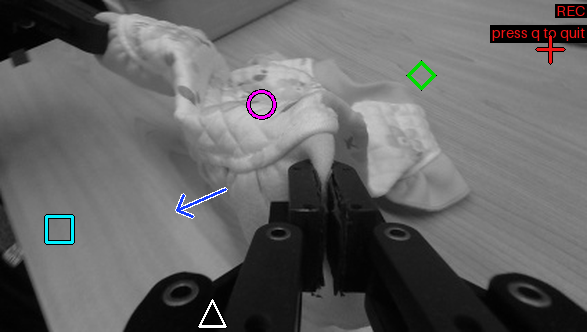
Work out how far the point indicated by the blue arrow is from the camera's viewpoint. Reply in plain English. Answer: The estimated depth of the point indicated by the blue arrow from the camera is 22.9 centimetres.
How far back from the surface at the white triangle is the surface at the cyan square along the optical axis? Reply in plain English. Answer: Along the optical axis, the surface at the cyan square is offset behind the surface at the white triangle by 17.6 centimetres.
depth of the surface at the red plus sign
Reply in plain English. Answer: The camera sees the surface at the red plus sign at a depth of 30.7 centimetres.
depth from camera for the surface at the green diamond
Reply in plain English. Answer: The depth at the surface at the green diamond is 30.3 centimetres.
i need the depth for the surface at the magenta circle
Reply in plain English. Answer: Looking through the camera, the surface at the magenta circle is about 14.5 centimetres away.
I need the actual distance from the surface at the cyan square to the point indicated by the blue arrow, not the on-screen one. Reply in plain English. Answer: The estimated distance from the point indicated by the blue arrow to the surface at the cyan square is 9.3 centimetres.
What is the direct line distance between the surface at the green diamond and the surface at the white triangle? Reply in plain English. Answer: The 3D distance between the surface at the green diamond and the surface at the white triangle comes to 31.1 centimetres.
